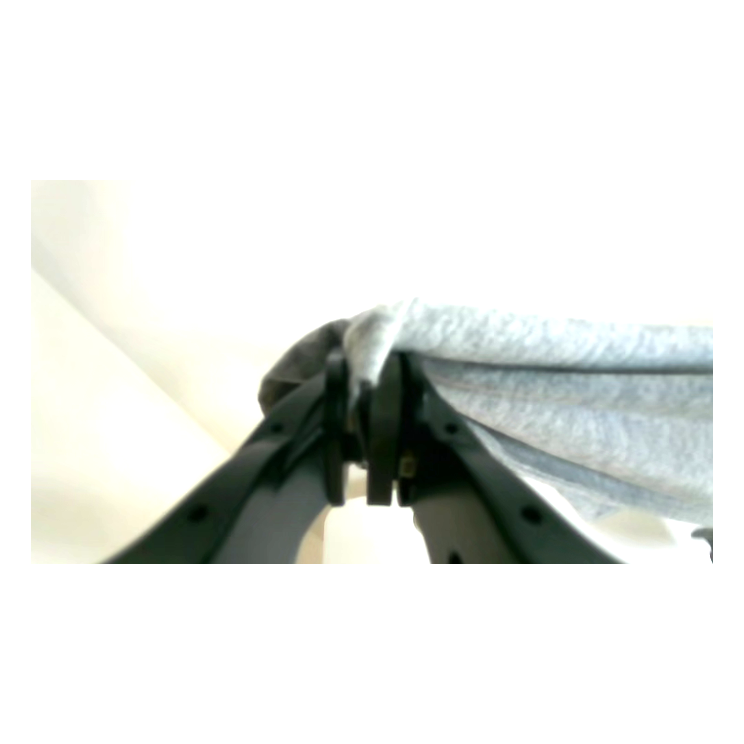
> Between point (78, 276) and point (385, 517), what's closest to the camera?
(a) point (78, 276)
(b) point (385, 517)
a
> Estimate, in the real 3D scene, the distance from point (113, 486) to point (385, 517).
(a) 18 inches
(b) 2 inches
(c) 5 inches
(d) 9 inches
a
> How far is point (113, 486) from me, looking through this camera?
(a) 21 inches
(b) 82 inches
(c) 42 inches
a
